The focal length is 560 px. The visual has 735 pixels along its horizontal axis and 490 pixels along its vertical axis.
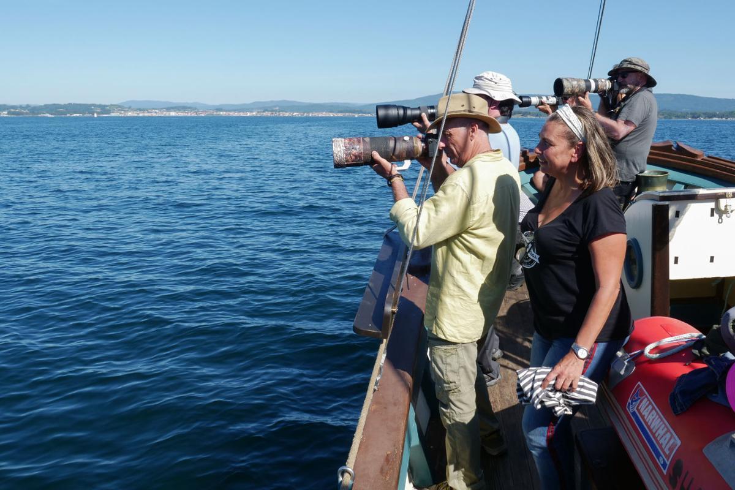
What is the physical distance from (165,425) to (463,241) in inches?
189

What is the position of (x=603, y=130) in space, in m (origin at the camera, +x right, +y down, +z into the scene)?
(0.80, -0.39, 1.90)

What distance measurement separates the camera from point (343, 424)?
5707 mm

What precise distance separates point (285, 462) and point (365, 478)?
343 cm

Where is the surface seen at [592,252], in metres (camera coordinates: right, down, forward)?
(0.74, 0.03, 1.83)

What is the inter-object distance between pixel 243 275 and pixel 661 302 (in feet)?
29.0

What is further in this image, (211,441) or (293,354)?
(293,354)

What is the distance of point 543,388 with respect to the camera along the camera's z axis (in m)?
1.96

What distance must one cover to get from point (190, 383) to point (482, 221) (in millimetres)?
5470

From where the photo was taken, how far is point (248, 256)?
40.7ft

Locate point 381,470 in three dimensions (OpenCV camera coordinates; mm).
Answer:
(51, 825, 2053)

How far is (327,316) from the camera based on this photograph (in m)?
8.75

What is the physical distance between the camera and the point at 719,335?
1933 millimetres

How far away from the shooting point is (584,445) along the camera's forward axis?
2330 mm

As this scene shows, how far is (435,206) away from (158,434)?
474 centimetres

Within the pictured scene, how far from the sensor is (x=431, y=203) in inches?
82.4

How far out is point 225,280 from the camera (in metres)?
10.7

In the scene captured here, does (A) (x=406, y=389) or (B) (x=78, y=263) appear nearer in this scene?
(A) (x=406, y=389)

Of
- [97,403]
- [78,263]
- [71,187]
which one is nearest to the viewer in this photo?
[97,403]

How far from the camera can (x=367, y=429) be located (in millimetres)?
2260

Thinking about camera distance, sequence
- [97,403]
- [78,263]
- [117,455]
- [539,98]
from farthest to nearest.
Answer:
[78,263]
[97,403]
[117,455]
[539,98]

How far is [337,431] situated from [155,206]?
1549cm

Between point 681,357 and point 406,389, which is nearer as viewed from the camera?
point 681,357
